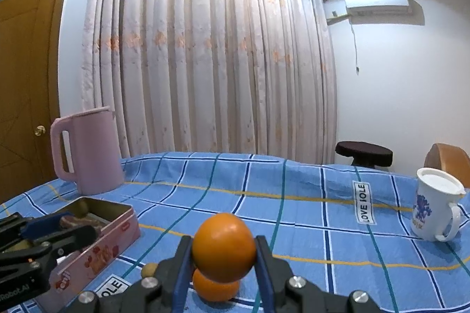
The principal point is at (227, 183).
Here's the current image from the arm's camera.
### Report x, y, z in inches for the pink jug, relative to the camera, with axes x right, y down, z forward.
(-12.2, -4.2, 17.9)

